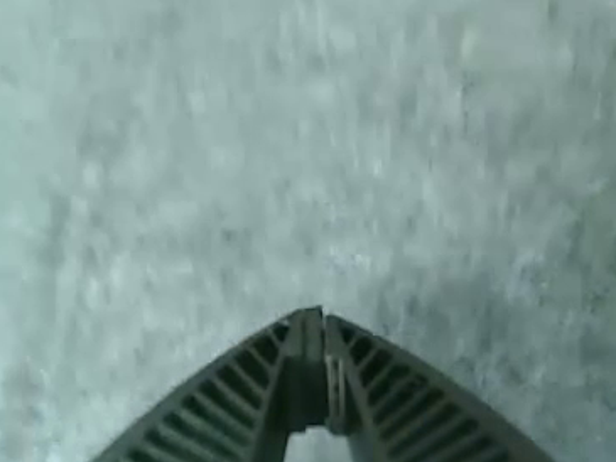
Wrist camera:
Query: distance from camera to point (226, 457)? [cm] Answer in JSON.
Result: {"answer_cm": 9.6}
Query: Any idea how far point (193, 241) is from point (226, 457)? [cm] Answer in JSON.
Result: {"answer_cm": 9.4}
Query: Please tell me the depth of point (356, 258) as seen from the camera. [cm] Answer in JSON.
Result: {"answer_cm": 18.0}
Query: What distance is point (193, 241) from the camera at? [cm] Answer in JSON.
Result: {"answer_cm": 18.5}
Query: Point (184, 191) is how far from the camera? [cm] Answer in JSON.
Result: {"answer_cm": 18.9}
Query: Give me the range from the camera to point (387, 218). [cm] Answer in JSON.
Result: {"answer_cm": 18.2}
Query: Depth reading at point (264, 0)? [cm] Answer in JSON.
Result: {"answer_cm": 20.3}
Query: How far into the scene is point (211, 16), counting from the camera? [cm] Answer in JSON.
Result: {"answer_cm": 20.3}
